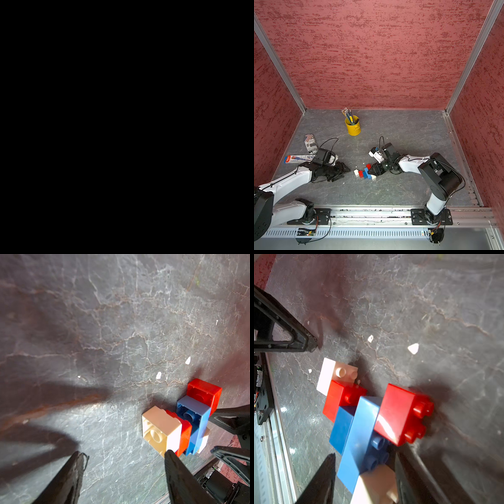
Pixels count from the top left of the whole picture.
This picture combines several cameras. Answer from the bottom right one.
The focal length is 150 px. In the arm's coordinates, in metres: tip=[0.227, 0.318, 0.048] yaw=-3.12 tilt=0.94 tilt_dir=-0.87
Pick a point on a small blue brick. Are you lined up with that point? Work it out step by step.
Small blue brick: pixel (343, 426)
Going straight down, the gripper lands at: (373, 460)
Offset right in the picture ~ -0.026 m
Offset up in the picture ~ 0.020 m
Picture right, in the arm's axes = (cos(yaw), sin(yaw)) = (cos(-3.12), sin(-3.12)) = (-1.000, -0.022)
Picture up, in the arm's axes = (-sin(yaw), cos(yaw)) = (0.022, -1.000)
Move = offset right * picture right + offset up * picture up = -0.026 * (-1.000, -0.022) + 0.020 * (0.022, -1.000) = (0.026, -0.019) m
Target = tip + move = (0.227, 0.318) + (0.026, -0.019) = (0.253, 0.299) m
Distance to move = sqrt(0.026**2 + (-0.019)**2) = 0.032 m
Lined up (within 0.02 m)? 0.032 >= 0.02, so no
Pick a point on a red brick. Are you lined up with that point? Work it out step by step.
Red brick: pixel (337, 397)
Going straight down, the gripper lands at: (373, 460)
Offset right in the picture ~ -0.033 m
Offset up in the picture ~ 0.043 m
Picture right, in the arm's axes = (cos(yaw), sin(yaw)) = (cos(-3.12), sin(-3.12)) = (-1.000, -0.022)
Picture up, in the arm's axes = (-sin(yaw), cos(yaw)) = (0.022, -1.000)
Move = offset right * picture right + offset up * picture up = -0.033 * (-1.000, -0.022) + 0.043 * (0.022, -1.000) = (0.034, -0.042) m
Target = tip + move = (0.227, 0.318) + (0.034, -0.042) = (0.261, 0.276) m
Distance to move = sqrt(0.034**2 + (-0.042)**2) = 0.054 m
Lined up (within 0.02 m)? 0.054 >= 0.02, so no
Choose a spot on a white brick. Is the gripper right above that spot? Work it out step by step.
White brick: pixel (329, 373)
Going straight down, the gripper lands at: (373, 460)
Offset right in the picture ~ -0.045 m
Offset up in the picture ~ 0.065 m
Picture right, in the arm's axes = (cos(yaw), sin(yaw)) = (cos(-3.12), sin(-3.12)) = (-1.000, -0.022)
Picture up, in the arm's axes = (-sin(yaw), cos(yaw)) = (0.022, -1.000)
Move = offset right * picture right + offset up * picture up = -0.045 * (-1.000, -0.022) + 0.065 * (0.022, -1.000) = (0.046, -0.064) m
Target = tip + move = (0.227, 0.318) + (0.046, -0.064) = (0.273, 0.254) m
Distance to move = sqrt(0.046**2 + (-0.064)**2) = 0.079 m
Lined up (within 0.02 m)? 0.079 >= 0.02, so no
